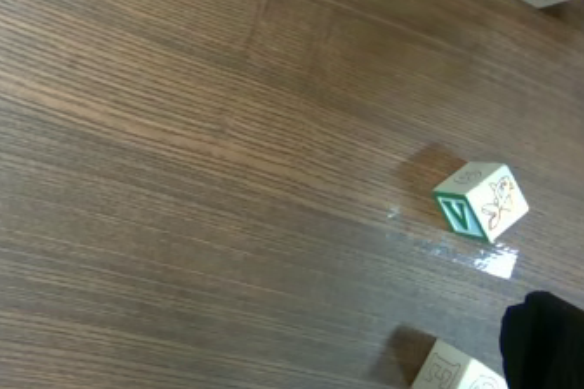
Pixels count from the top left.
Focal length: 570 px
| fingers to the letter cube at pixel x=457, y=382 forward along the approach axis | 12.2 centimeters. |
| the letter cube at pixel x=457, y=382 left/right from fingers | Right 10.5 centimeters. |
